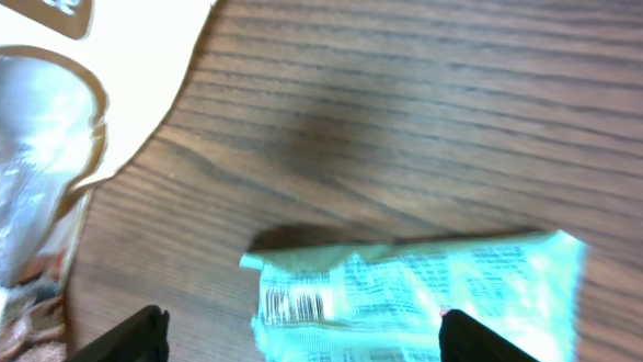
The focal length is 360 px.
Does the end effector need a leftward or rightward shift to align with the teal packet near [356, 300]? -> right
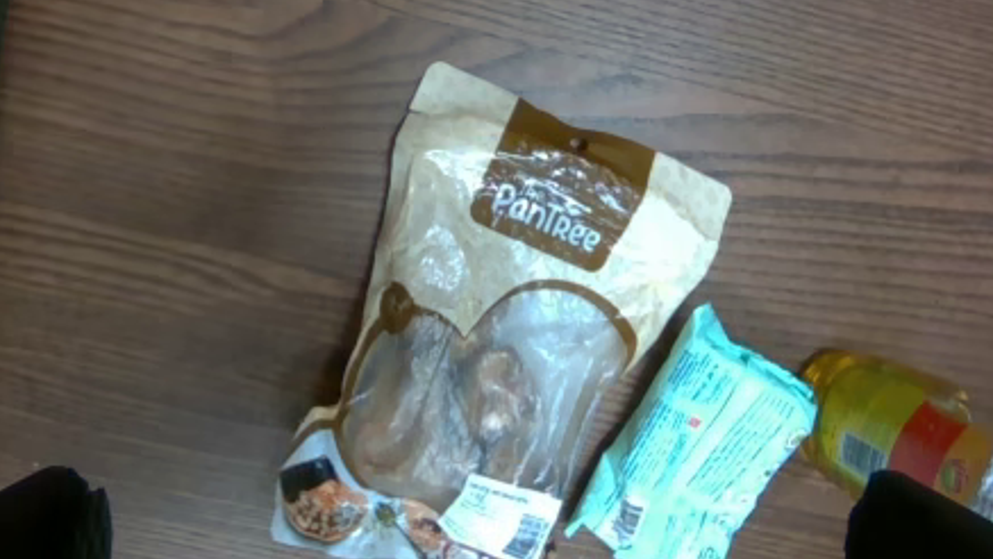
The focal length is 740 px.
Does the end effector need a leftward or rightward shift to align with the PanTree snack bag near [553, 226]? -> right
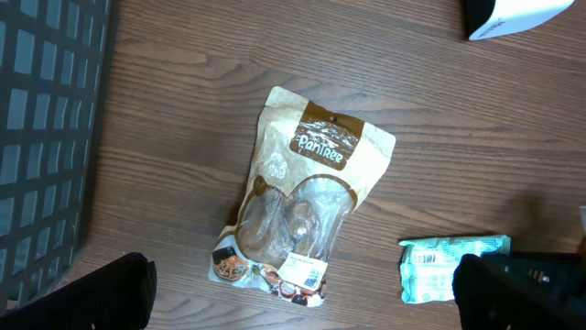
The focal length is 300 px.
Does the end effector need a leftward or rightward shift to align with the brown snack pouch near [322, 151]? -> right
